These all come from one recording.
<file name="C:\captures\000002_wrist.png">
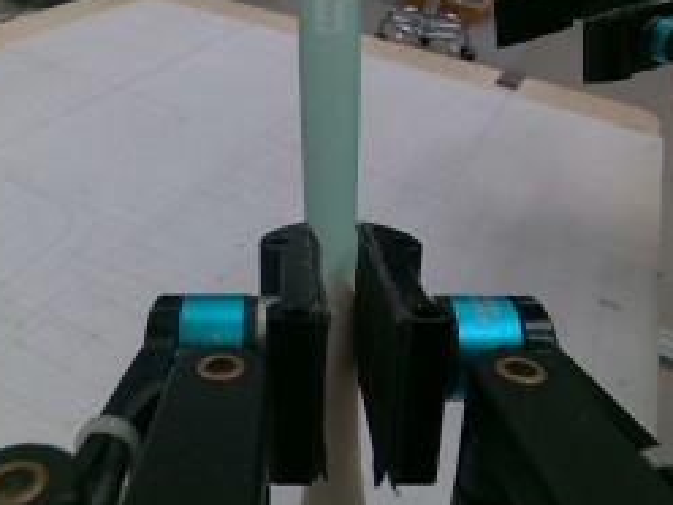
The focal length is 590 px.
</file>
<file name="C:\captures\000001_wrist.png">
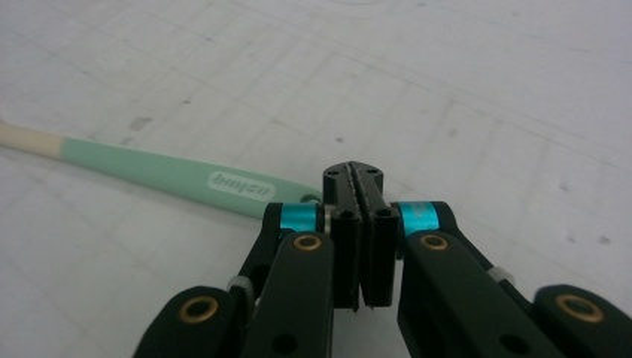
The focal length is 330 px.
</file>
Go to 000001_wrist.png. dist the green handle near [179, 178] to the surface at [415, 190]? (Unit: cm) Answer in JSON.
{"value_cm": 8.5}
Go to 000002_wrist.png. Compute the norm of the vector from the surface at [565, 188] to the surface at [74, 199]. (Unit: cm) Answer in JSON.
{"value_cm": 30.4}
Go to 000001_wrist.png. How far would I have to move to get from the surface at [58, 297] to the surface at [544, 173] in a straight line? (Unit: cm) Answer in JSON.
{"value_cm": 17.2}
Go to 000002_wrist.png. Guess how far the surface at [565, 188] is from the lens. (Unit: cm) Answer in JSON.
{"value_cm": 39.6}
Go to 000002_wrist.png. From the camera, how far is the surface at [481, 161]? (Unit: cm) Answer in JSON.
{"value_cm": 40.9}
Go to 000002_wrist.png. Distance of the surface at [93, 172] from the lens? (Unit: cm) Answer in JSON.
{"value_cm": 33.6}
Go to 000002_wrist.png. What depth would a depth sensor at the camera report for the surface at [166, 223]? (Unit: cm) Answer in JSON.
{"value_cm": 30.8}
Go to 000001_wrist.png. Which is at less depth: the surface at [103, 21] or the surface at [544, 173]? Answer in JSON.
{"value": "surface at [544, 173]"}
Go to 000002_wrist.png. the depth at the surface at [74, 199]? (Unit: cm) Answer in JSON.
{"value_cm": 31.2}
